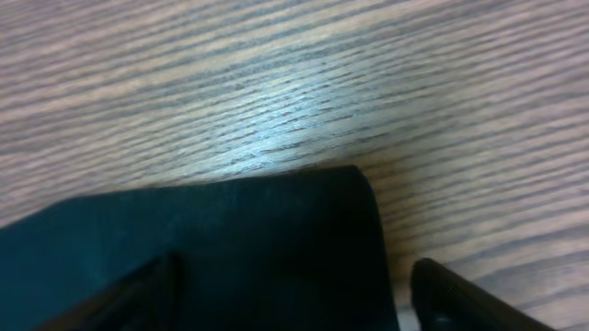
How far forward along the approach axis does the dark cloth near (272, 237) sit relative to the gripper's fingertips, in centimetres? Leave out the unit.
1

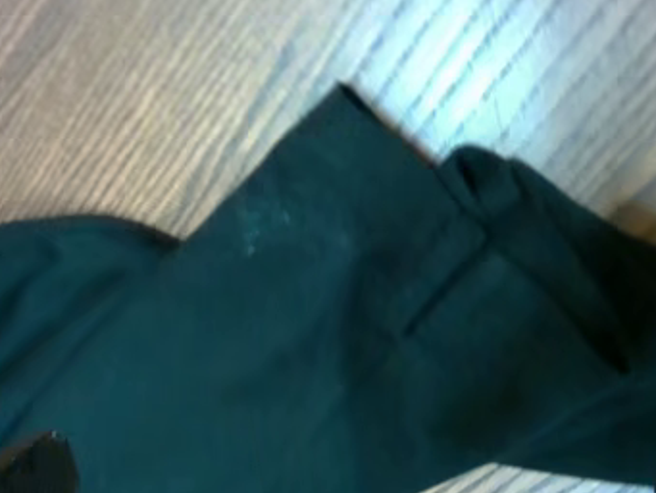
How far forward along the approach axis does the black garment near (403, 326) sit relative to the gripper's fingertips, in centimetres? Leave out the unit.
12

